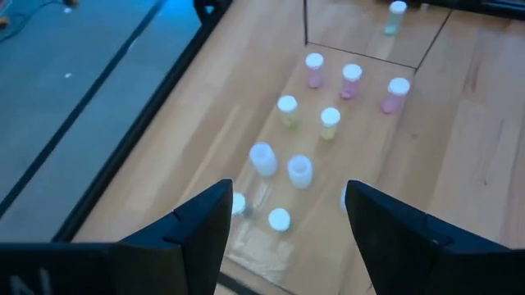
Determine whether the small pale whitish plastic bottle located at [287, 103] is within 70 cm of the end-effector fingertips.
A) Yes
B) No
A)
